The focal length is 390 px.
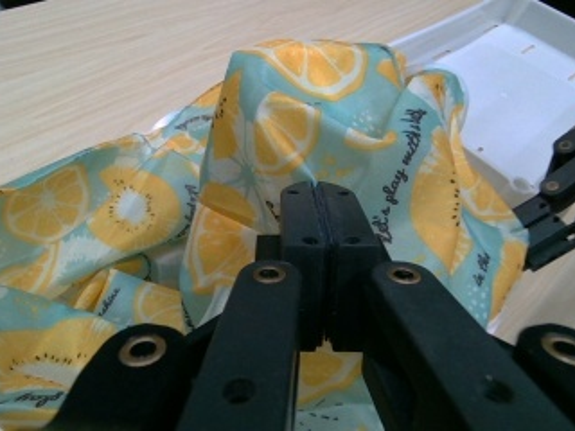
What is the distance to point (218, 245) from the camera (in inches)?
6.19

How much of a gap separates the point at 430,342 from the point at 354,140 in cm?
7.9

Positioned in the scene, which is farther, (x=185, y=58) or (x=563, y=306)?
(x=185, y=58)

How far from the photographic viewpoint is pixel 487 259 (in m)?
0.16

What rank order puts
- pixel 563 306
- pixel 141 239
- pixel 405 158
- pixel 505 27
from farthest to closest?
pixel 505 27
pixel 563 306
pixel 141 239
pixel 405 158

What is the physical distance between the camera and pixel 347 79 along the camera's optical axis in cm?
14.4

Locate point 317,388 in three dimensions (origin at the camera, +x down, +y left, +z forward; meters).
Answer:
(0.050, -0.009, 0.112)

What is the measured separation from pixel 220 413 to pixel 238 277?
30 millimetres

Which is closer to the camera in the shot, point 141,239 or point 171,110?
point 141,239

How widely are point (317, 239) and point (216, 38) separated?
407 mm

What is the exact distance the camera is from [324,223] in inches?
3.77

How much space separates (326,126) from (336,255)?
0.05 meters

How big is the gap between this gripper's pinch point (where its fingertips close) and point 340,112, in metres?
0.04

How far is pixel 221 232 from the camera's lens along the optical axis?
158 millimetres

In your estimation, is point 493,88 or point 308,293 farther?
point 493,88

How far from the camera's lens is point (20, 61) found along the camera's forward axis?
1.212ft

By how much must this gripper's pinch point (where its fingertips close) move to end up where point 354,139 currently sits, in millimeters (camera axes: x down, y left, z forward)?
(-20, -16, 17)

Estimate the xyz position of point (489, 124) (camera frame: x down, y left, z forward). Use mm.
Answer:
(-92, -206, 394)

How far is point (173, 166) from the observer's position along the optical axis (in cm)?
22.1

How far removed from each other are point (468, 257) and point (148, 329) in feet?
0.41

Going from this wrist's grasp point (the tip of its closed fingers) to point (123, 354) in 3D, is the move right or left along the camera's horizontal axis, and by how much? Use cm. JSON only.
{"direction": "left", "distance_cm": 3.0}

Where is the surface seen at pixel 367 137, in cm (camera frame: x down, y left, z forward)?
(-2.6, -2.6, 12.8)

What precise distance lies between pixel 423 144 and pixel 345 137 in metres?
0.03

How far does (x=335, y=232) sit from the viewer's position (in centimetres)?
8.9

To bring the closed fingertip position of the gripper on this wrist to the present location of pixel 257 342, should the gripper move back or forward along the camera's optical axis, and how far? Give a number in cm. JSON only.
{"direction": "back", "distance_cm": 4.9}

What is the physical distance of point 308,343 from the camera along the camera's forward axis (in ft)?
0.28

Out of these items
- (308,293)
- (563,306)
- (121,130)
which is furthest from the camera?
(121,130)
